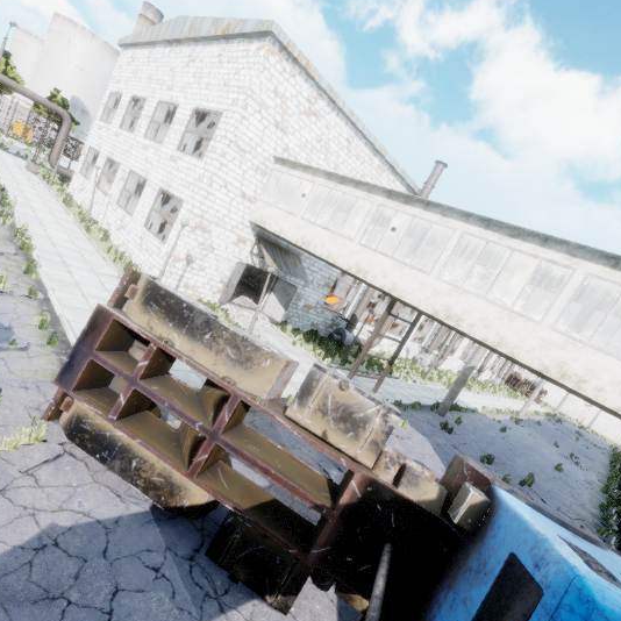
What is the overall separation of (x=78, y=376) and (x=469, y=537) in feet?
18.8

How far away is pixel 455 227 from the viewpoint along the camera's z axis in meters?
11.1

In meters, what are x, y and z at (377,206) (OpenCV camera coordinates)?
(2.28, -3.56, 12.97)

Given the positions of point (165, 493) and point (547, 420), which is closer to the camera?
point (165, 493)

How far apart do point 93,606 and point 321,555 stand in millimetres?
2651

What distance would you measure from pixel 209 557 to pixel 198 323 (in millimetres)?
3322

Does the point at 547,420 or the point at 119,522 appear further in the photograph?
the point at 547,420

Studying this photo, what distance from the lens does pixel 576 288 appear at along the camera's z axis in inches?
351

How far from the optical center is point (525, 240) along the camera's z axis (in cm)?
983

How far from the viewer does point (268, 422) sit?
32.1ft

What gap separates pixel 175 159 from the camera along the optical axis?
17.6 metres

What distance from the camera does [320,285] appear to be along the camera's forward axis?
2265 centimetres

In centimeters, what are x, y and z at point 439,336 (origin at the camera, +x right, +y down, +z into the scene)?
(1180, 245, 3461)

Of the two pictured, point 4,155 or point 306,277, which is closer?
point 306,277

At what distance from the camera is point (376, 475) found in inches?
196

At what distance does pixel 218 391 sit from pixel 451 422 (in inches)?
710

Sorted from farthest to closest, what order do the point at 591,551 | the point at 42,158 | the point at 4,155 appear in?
the point at 42,158, the point at 4,155, the point at 591,551

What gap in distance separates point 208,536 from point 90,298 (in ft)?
29.5

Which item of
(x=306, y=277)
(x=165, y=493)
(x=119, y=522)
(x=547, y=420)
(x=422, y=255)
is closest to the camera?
(x=119, y=522)

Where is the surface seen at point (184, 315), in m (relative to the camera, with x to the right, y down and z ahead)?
(-1.93, 0.08, 5.61)

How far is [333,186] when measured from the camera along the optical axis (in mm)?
14465

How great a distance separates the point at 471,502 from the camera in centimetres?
431

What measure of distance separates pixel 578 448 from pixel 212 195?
41.8 metres
